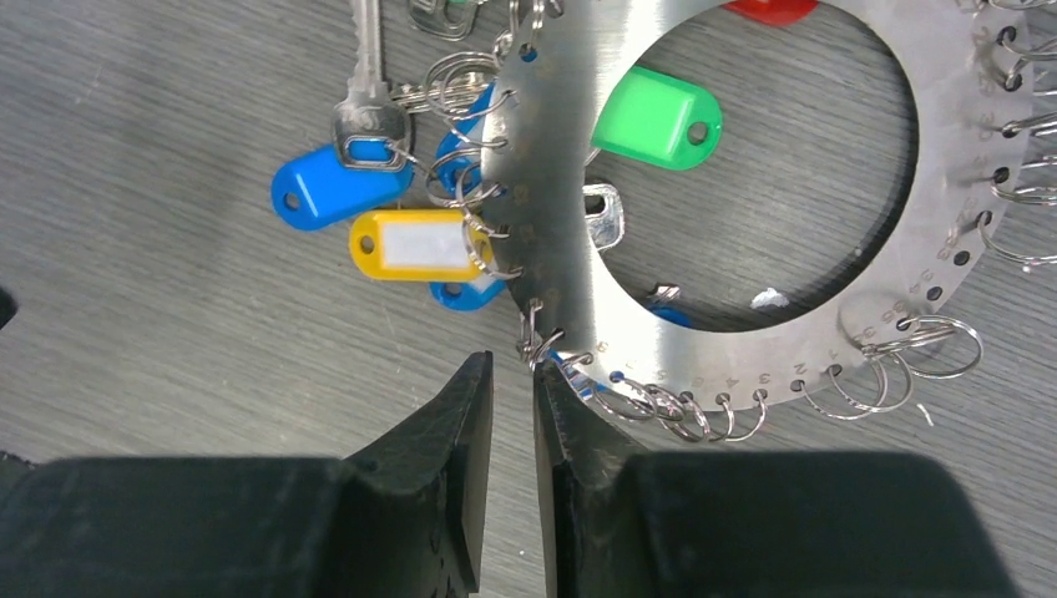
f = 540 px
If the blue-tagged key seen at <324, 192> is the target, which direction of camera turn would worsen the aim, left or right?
Right.

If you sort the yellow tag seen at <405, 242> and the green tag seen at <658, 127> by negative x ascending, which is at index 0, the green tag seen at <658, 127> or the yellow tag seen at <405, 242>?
The green tag.

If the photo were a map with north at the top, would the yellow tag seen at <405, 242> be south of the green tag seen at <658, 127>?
Yes.

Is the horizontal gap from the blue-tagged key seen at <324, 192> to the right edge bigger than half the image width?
Yes.

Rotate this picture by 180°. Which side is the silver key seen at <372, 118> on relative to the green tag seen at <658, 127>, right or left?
Right.

